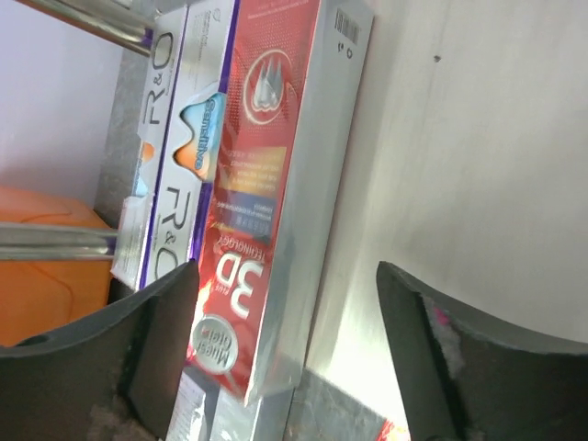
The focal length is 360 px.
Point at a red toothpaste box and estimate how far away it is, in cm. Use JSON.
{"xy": [299, 52], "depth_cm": 15.3}
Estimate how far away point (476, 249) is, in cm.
13.8
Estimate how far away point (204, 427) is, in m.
0.294
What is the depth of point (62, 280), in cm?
41.7
